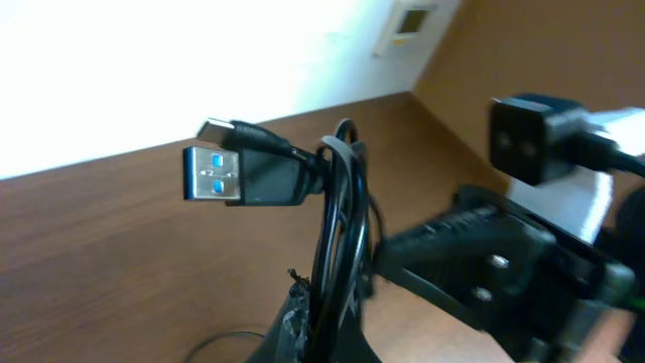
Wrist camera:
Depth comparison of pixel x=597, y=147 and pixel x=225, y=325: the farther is pixel x=225, y=325.
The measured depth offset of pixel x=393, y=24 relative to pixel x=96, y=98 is twenty-three centimetres.
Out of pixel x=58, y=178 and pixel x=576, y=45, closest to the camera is pixel x=58, y=178.
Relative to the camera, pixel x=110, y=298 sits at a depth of forty-one centimetres.
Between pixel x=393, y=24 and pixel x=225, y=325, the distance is sixty-five centimetres.
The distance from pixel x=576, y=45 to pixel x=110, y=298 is ninety centimetres.
